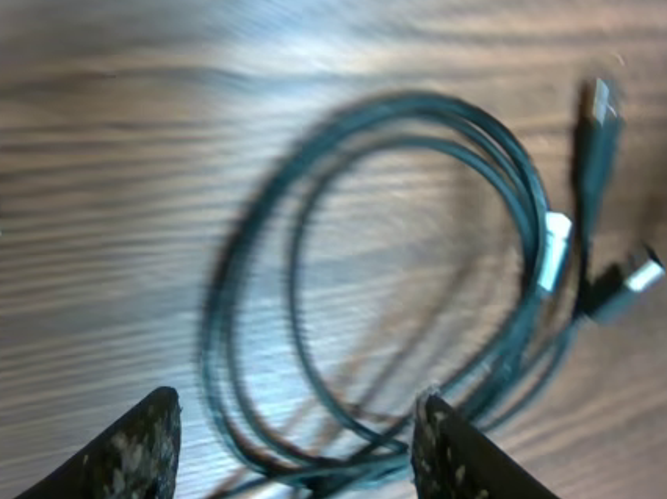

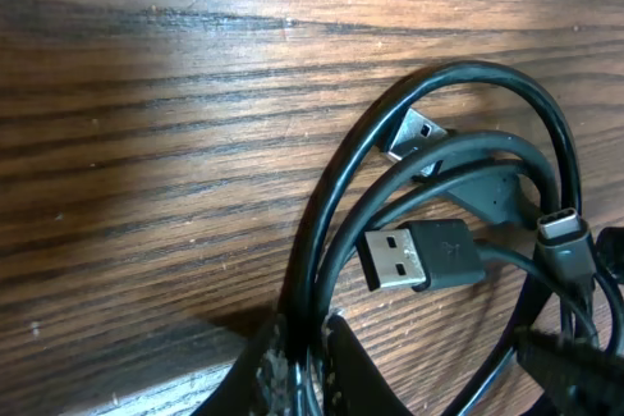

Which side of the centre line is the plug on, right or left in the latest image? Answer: right
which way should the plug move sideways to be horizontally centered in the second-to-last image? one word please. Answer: left
